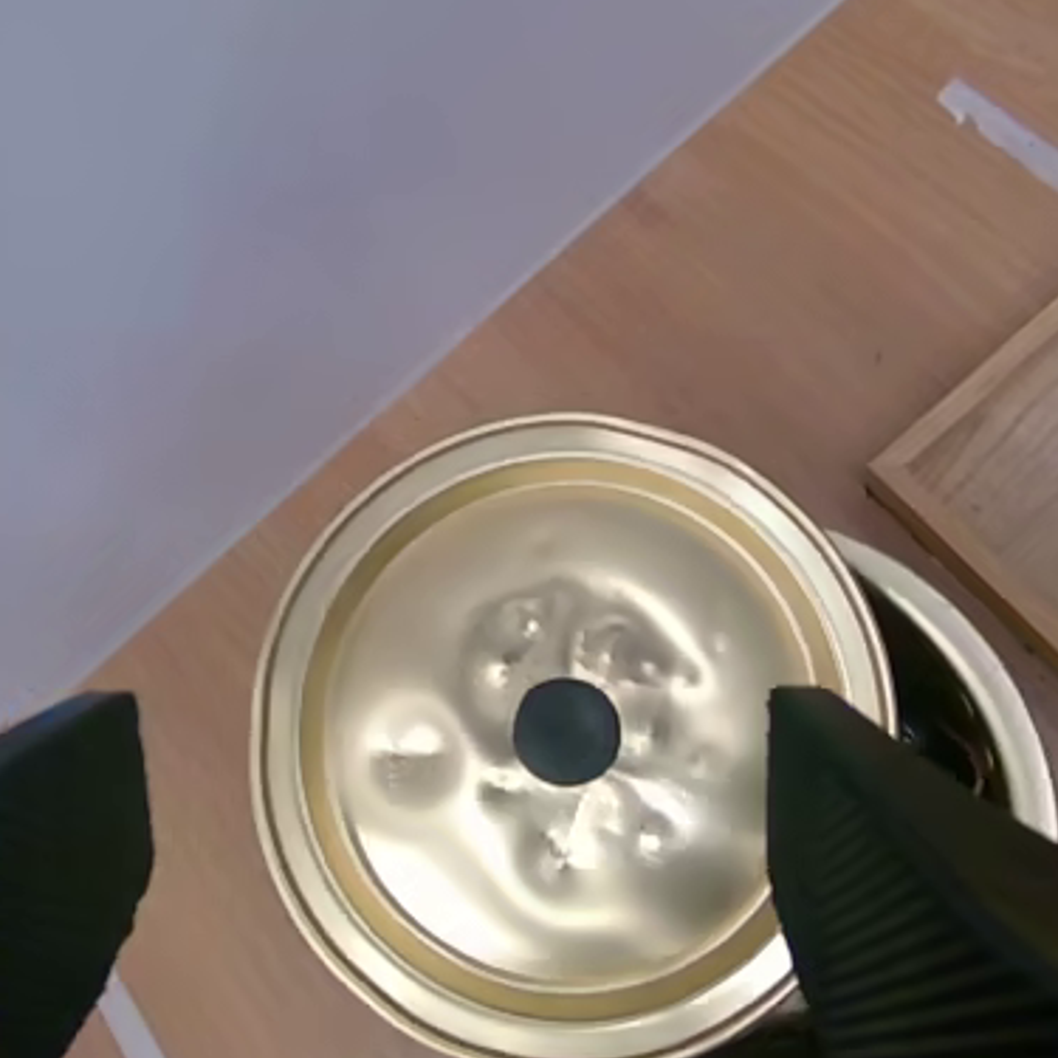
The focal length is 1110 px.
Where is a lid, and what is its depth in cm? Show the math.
Pixel: (529, 647)
Opposite edges: (440, 1044), (674, 439)
Size in the image = sqrt((674 - 440)^2 + (1044 - 439)^2) = 649 px
Physical size ≈ 16.7 cm
Depth = focal length * physical size / size in the image = 1110 * 16.7 / 649 = 28.6 cm
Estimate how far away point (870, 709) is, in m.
0.28
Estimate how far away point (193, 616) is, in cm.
42.3
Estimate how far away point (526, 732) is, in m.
0.29
